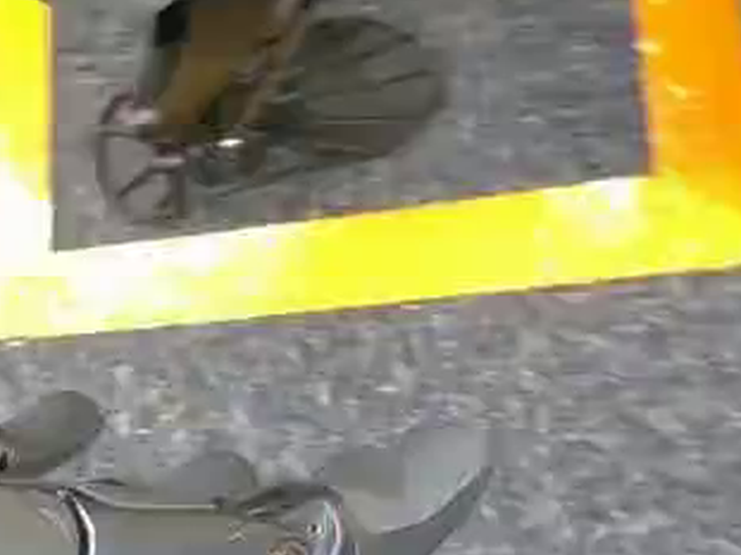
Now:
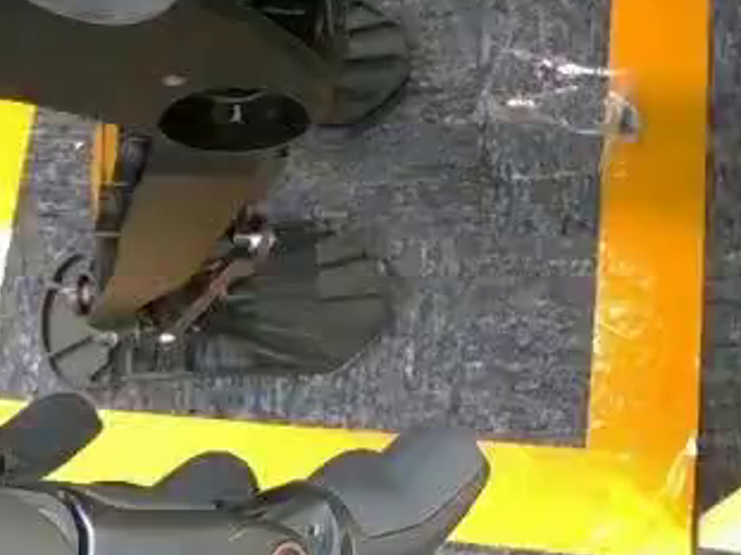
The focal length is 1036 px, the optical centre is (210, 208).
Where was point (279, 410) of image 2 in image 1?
[349, 202]
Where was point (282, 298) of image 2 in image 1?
[331, 93]
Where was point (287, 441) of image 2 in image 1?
[361, 232]
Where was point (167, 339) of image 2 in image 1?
[232, 144]
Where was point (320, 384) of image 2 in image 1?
[384, 168]
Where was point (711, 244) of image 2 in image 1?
out of view
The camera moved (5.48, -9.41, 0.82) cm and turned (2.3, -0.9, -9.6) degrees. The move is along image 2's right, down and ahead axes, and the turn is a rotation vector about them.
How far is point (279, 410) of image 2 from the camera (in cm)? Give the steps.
Match in image 1: (349, 202)
Lens distortion: small
Corrected for the turn = (349, 202) rotated by (-2.3, 0.9, 9.6) degrees = (361, 268)
Disparity in y = 268 − 410 = -142 px
Pixels from centre = 268 − 208 = 60 px
Depth = (focal length × move down − pixels from centre × move ahead) / disparity = (1036 × (-9.41) − 60 × 0.82) / (-142) = (-9748.76 − 49.2) / (-142) = -9797.96 / (-142) = 69.0 cm
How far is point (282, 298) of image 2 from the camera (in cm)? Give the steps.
Match in image 1: (331, 93)
Lens distortion: small
Corrected for the turn = (331, 93) rotated by (-2.3, 0.9, 9.6) degrees = (361, 158)
Disparity in y = 158 − 298 = -140 px
Pixels from centre = 158 − 208 = -50 px
Depth = (focal length × move down − pixels from centre × move ahead) / disparity = (1036 × (-9.41) − (-50) × 0.82) / (-140) = (-9748.76 − (-41)) / (-140) = -9707.76 / (-140) = 69.3 cm
